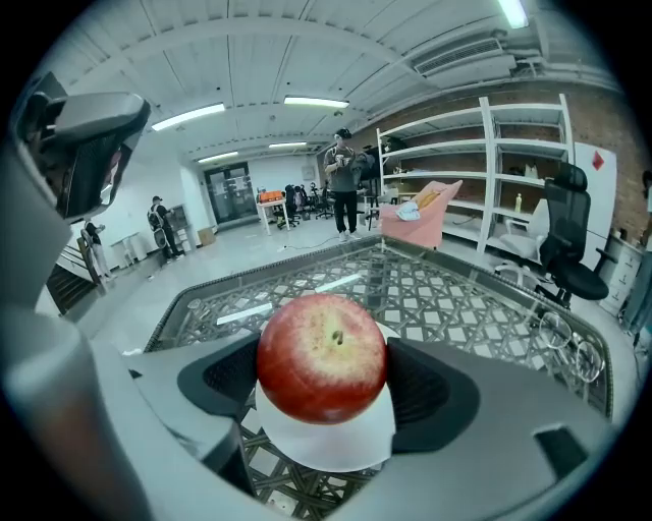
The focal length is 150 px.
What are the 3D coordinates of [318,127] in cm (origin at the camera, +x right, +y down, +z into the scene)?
(-17.5, -361.2, 341.0)

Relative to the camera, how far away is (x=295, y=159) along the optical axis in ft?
15.238

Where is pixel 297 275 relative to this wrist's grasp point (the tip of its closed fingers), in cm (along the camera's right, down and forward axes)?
(-5.3, -2.0, 23.1)

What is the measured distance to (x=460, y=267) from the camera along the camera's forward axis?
9.85 inches

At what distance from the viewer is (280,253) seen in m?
2.211

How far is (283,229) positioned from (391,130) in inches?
117.35

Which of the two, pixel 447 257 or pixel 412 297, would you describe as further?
pixel 447 257

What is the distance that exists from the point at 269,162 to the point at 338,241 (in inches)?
165.84

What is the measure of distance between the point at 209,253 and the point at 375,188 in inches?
151.68

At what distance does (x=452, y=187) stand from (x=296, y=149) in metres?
5.052

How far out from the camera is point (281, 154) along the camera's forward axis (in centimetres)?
438.7

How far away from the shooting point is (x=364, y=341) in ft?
0.247

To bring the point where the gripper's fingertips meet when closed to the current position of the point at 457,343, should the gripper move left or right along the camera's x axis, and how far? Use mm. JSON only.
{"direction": "right", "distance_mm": 167}

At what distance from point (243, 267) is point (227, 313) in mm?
1951

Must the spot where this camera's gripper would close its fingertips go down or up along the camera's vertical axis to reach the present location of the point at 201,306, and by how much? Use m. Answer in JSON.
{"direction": "down", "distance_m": 0.042}

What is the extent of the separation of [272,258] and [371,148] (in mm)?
3110

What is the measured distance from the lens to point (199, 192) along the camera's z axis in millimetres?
3703

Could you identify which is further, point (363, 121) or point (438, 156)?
point (363, 121)

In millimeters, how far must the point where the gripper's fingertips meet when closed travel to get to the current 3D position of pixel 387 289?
187

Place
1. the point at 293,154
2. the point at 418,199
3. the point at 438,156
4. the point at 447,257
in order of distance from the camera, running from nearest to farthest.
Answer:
the point at 447,257
the point at 418,199
the point at 438,156
the point at 293,154

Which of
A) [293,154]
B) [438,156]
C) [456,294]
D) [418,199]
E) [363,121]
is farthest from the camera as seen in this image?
[293,154]

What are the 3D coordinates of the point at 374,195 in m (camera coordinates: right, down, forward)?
(1.119, -1.459, 3.233)

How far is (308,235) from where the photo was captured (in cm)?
283.7

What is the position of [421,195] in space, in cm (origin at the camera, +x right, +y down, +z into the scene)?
(91.4, -61.2, 125.5)

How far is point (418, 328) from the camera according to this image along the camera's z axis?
173 millimetres

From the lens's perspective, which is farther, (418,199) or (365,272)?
(418,199)

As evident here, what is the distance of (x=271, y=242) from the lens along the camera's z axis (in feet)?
9.024
